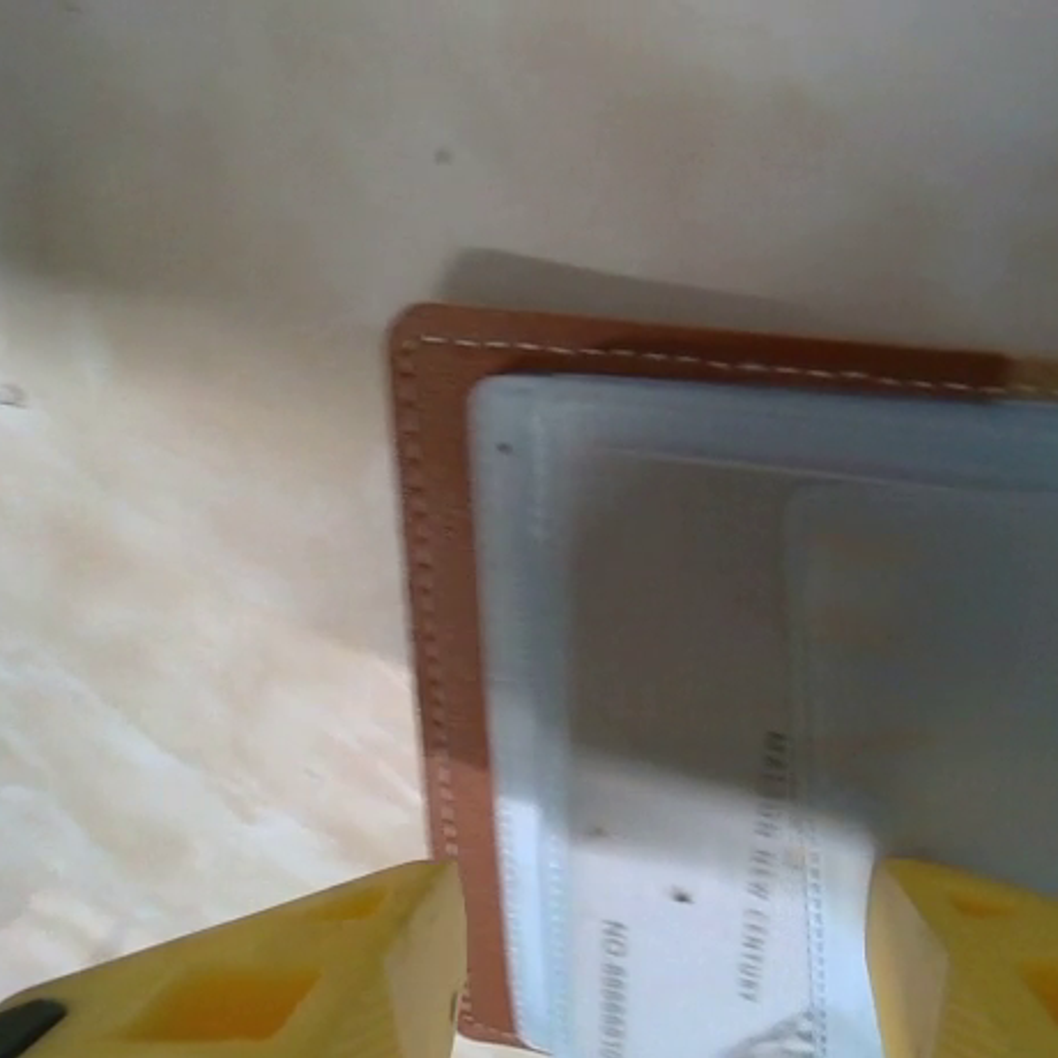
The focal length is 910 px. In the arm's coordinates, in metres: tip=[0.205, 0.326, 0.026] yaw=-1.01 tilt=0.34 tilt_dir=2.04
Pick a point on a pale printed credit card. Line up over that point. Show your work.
Pale printed credit card: pixel (695, 886)
Going straight down, the gripper lands at: (690, 851)
Error right in the picture ≈ 0.000 m
Error up in the picture ≈ -0.005 m
Picture right, in the arm's axes = (cos(yaw), sin(yaw)) = (cos(-1.01), sin(-1.01)) = (0.532, -0.847)
Picture up, in the arm's axes = (-sin(yaw), cos(yaw)) = (0.847, 0.532)
Move = error right × picture right + error up × picture up = 0.000 × (0.532, -0.847) + (-0.005) × (0.847, 0.532) = (-0.004, -0.003) m
Goal = tip + move = (0.205, 0.326) + (-0.004, -0.003) = (0.201, 0.323) m
Distance to move = √((-0.004)² + (-0.003)²) = 0.005 m
Lined up before the move (within 0.02 m)? 0.005 < 0.02, so yes
